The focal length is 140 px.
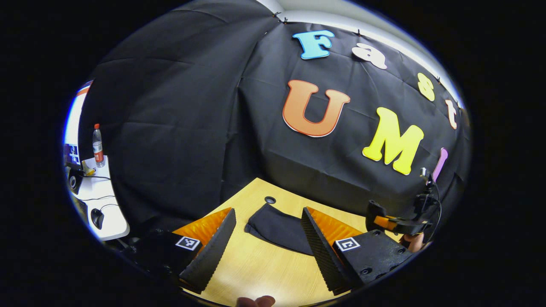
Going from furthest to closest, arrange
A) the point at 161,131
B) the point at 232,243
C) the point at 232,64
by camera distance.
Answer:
1. the point at 232,64
2. the point at 161,131
3. the point at 232,243

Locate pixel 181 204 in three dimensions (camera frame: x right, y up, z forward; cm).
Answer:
(-54.6, -33.3, 64.1)

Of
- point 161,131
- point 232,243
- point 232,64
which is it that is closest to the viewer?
point 232,243

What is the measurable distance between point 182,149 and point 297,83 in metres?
0.697

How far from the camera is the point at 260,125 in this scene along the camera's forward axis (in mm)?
690

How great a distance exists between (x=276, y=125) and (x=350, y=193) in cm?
55.2

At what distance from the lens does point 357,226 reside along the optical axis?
19.35 inches

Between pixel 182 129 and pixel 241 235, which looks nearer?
pixel 241 235

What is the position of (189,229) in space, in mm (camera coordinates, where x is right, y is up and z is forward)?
(-70, -71, 84)

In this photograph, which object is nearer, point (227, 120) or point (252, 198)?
point (252, 198)

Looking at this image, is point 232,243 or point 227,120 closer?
point 232,243

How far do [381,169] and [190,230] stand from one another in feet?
2.455

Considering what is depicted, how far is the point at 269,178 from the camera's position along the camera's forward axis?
741mm

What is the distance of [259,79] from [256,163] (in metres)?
0.538

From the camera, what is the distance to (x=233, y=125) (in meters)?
0.728

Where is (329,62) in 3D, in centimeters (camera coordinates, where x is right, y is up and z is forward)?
(31.1, 58.0, 52.2)

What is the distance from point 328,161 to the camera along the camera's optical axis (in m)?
0.614

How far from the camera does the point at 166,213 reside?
56.2 cm

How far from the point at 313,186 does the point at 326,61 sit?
0.781 meters

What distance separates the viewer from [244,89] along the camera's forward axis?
2.145 feet

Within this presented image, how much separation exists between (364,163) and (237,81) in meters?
0.822

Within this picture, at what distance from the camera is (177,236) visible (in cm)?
6.4

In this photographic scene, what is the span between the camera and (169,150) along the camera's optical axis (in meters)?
0.517
